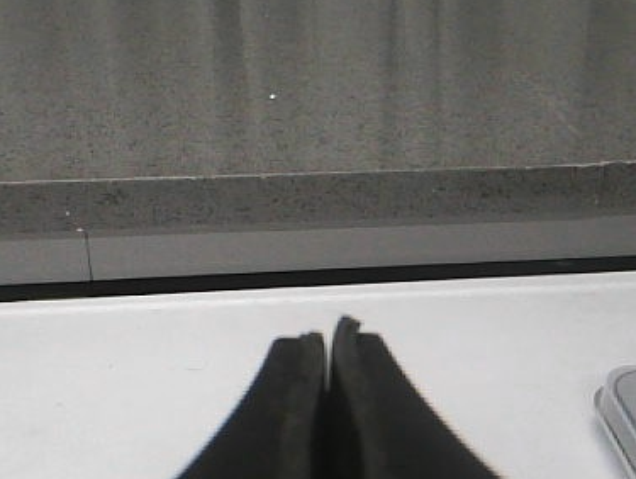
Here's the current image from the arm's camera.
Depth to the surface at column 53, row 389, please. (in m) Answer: Approx. 0.526 metres.
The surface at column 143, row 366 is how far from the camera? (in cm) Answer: Approx. 54.6 centimetres.
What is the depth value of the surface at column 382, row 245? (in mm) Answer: Approx. 623 millimetres.
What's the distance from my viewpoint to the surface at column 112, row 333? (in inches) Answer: Approx. 22.7 inches.
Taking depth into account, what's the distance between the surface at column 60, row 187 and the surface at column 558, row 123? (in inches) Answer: Approx. 15.2 inches.
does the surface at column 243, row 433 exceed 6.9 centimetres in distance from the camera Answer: Yes.
